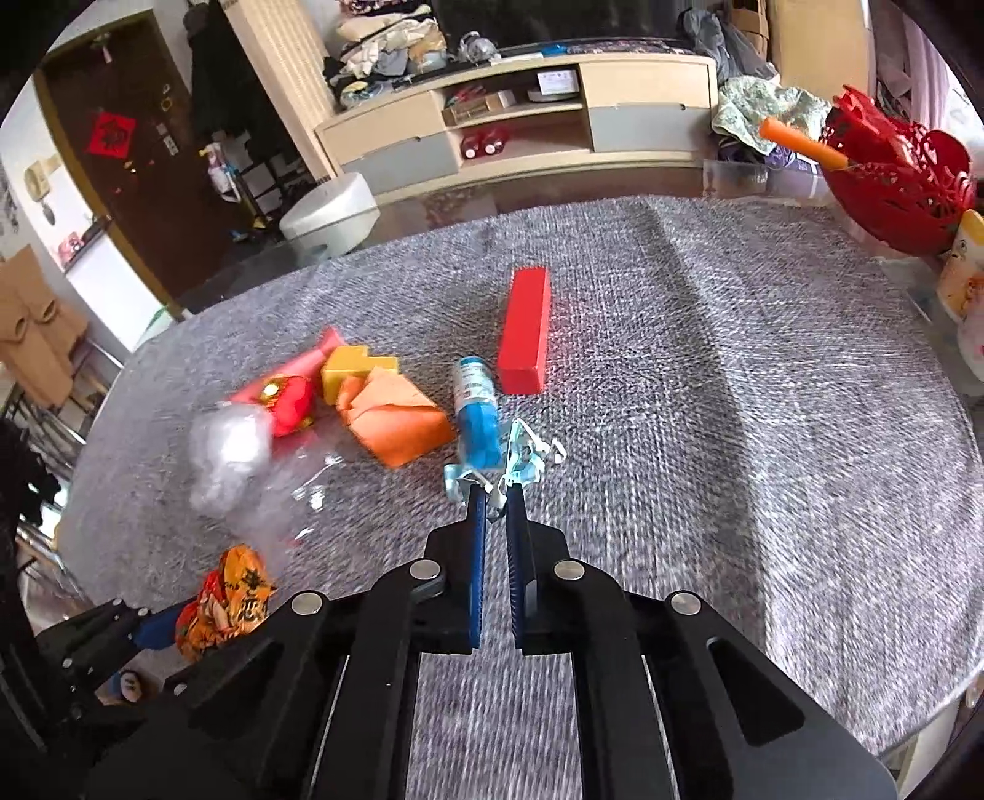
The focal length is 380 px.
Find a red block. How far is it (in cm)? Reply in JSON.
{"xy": [521, 365], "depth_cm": 17.1}
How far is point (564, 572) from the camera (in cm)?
7.5
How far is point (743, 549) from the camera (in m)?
0.114
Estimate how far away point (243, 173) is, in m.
1.444
